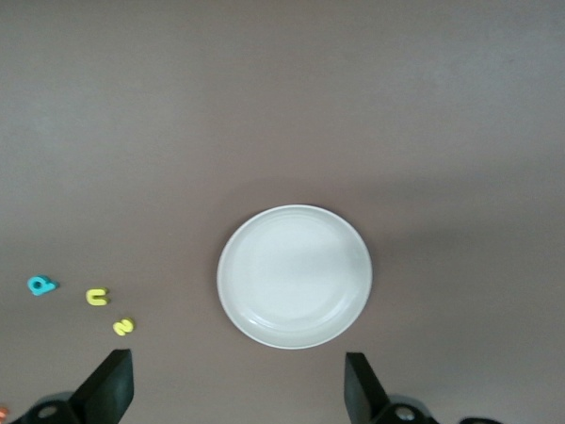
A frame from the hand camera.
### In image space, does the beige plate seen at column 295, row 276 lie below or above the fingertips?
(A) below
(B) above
(B) above

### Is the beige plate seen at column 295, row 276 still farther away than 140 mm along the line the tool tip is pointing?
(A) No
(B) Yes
(B) Yes

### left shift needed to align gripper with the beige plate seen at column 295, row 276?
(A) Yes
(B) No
(B) No

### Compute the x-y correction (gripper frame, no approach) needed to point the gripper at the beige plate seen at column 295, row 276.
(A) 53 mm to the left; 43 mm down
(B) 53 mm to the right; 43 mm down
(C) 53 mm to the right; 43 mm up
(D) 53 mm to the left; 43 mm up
(B) 53 mm to the right; 43 mm down

